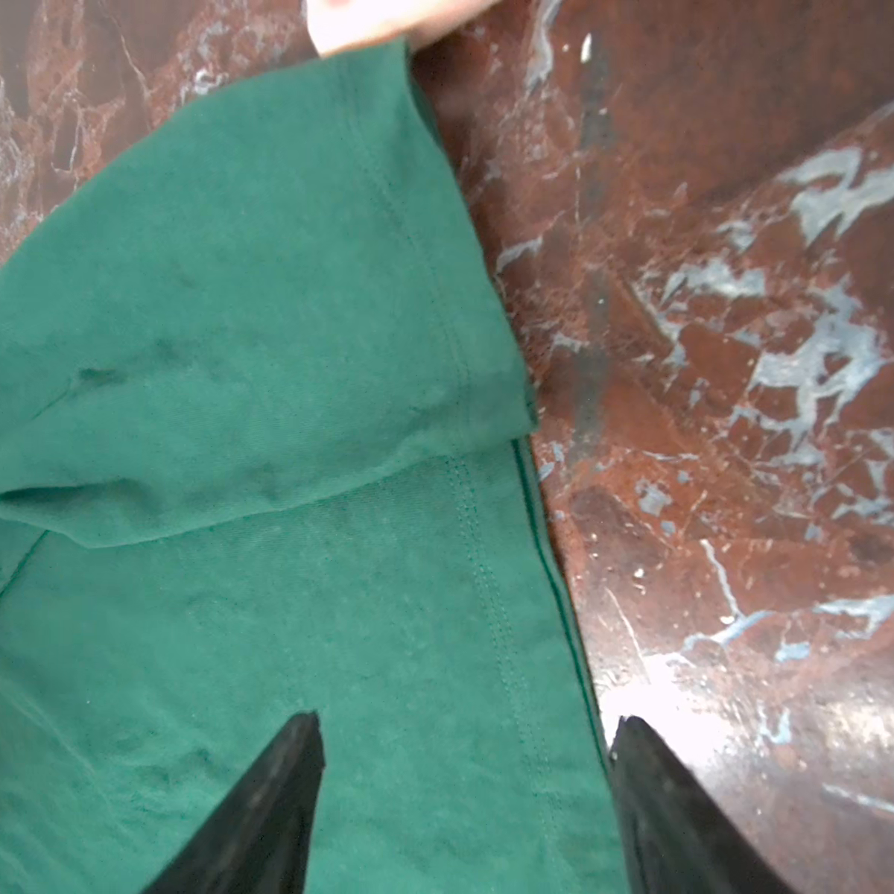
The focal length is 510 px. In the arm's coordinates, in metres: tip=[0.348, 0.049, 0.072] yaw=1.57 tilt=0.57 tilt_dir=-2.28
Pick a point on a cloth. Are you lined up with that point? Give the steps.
Cloth: at (182, 516)
Spot straight below the gripper: (545, 610)
Offset right in the picture ≈ -0.141 m
Offset up in the picture ≈ 0.014 m
Picture right, in the arm's axes = (cos(yaw), sin(yaw)) = (cos(1.57), sin(1.57)) = (0.001, 1.000)
Picture up, in the arm's axes = (-sin(yaw), cos(yaw)) = (-1.000, 0.001)
Move = offset right · picture right + offset up · picture up = -0.141 · (0.001, 1.000) + 0.014 · (-1.000, 0.001) = (-0.014, -0.141) m
Goal = tip + move = (0.348, 0.049) + (-0.014, -0.141) = (0.334, -0.092) m
Length of the move = √((-0.014)² + (-0.141)²) = 0.142 m
Lined up (within 0.02 m)? 0.142 ≥ 0.02, so no
